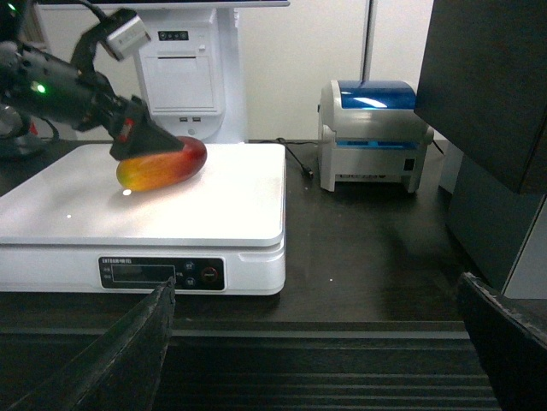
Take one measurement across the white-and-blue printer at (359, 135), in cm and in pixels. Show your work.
Real size ≈ 18.6 cm
Opposite edges: (319, 135), (433, 137)
Size in the image = √((433 − 319)² + (137 − 135)²) = 114 px
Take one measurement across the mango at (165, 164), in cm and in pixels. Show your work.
Real size ≈ 11.1 cm
Opposite edges: (120, 183), (206, 149)
Size in the image = √((206 − 120)² + (183 − 149)²) = 92 px
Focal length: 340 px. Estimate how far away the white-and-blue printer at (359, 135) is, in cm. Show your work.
Depth = focal length × real size ÷ size in the image = 340 × 18.6 ÷ 114 = 55.5 cm
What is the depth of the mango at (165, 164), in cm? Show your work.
Depth = focal length × real size ÷ size in the image = 340 × 11.1 ÷ 92 = 41.0 cm
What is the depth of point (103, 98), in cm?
31.4
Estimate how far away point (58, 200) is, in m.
0.410
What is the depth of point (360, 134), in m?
0.559
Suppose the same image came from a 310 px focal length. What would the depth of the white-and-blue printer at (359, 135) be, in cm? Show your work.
Depth = focal length × real size ÷ size in the image = 310 × 18.6 ÷ 114 = 50.6 cm
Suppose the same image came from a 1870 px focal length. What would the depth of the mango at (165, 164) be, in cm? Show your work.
Depth = focal length × real size ÷ size in the image = 1870 × 11.1 ÷ 92 = 225.6 cm
